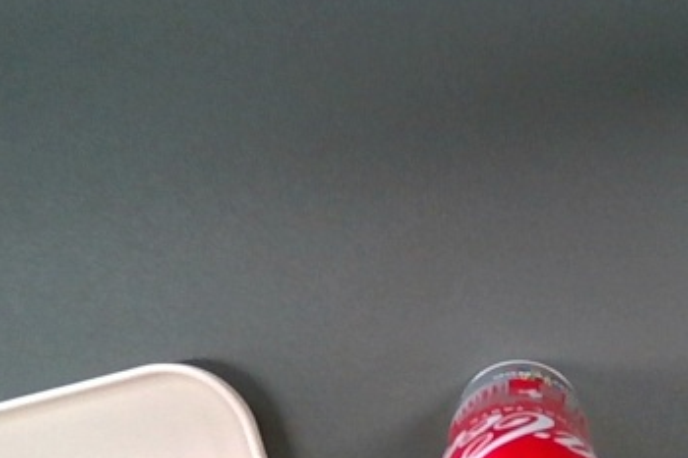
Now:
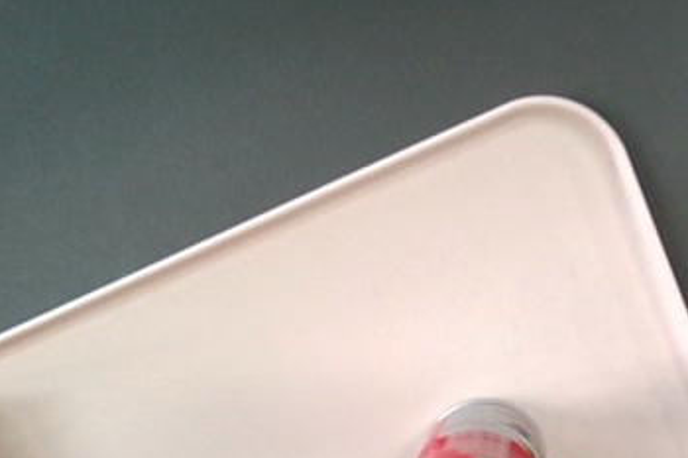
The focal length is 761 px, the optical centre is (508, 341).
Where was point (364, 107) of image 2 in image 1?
[22, 344]
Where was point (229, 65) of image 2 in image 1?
out of view
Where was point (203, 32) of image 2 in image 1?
out of view
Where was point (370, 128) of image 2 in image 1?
[26, 365]
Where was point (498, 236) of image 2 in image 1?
out of view
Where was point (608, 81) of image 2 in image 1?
[257, 359]
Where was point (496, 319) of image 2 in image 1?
out of view
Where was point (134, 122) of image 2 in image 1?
out of view
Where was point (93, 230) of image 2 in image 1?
out of view
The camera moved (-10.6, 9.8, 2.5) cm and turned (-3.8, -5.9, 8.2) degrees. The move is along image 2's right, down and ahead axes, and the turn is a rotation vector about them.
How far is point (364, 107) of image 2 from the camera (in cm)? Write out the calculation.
Match in image 1: (22, 344)
Lens distortion: small
With the camera's turn undone = (22, 344) rotated by (3.8, 5.9, -8.2) degrees = (128, 355)
Parallax in y = 355 − 107 = 248 px
Pixels from centre = 355 − 341 = 14 px
Depth = (focal length × move down − pixels from centre × move ahead) / parallax = (761 × 9.8 − 14 × 2.5) / 248 = (7457.8 − 35) / 248 = 7422.8 / 248 = 29.9 cm
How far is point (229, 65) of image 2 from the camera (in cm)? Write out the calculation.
Match in image 1: out of view, so can't triangulate
Estimated depth ≈ 29.7 cm
